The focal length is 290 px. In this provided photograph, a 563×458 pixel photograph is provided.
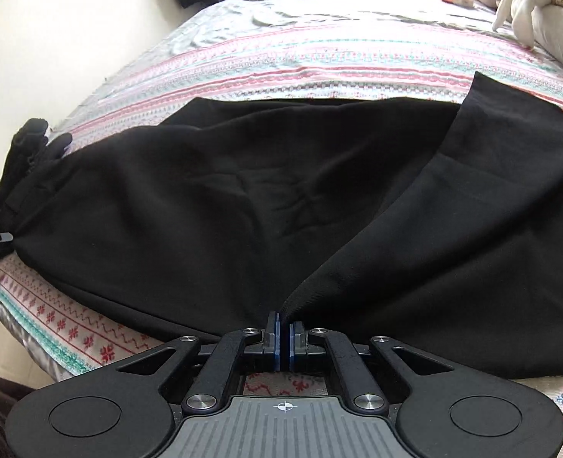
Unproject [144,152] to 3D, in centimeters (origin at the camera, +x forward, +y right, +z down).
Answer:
(28.9, -15.4, -8.8)

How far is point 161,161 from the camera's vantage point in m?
0.280

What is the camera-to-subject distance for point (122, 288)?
0.199 metres

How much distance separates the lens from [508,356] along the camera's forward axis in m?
0.112

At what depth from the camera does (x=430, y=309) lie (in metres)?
0.136

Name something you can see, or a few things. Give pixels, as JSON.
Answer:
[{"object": "stuffed rabbit", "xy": [516, 10]}]

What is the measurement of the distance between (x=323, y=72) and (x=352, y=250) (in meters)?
0.318

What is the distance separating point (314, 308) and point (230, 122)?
0.735ft

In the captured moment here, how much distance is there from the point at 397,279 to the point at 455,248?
0.167 feet

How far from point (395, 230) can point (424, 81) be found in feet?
0.901

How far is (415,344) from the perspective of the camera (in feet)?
0.404

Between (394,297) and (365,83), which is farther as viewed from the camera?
(365,83)

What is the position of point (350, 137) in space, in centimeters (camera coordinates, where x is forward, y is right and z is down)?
(23.0, 5.8, -7.8)

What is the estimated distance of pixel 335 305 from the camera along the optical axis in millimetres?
134

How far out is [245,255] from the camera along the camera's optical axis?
0.195m

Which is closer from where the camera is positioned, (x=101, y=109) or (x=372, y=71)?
(x=372, y=71)

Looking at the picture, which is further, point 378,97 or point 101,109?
point 101,109

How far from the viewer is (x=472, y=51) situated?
14.07 inches
